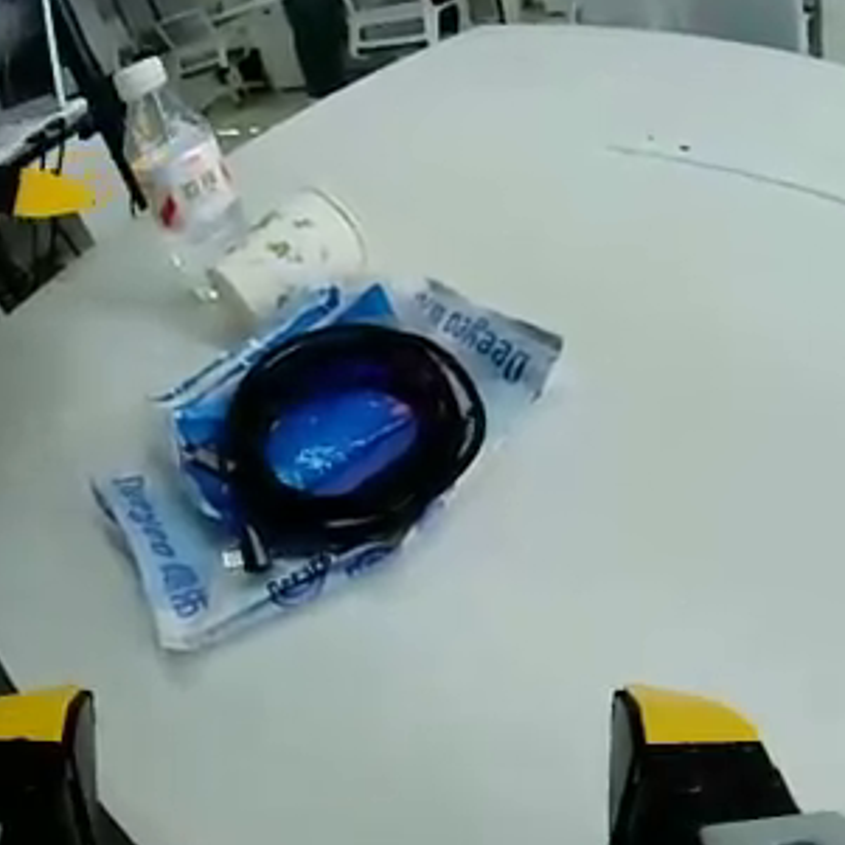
Give the 3D distance separating the paper cup seen at (304, 245) and the bottle seen at (175, 152). Answer in a sentence.
=> Between the paper cup seen at (304, 245) and the bottle seen at (175, 152), the distance is 10.6 centimeters.
How long is the paper cup please? Answer in a sentence.
=> Measured along its longest side, the paper cup is about 9.1 centimeters.
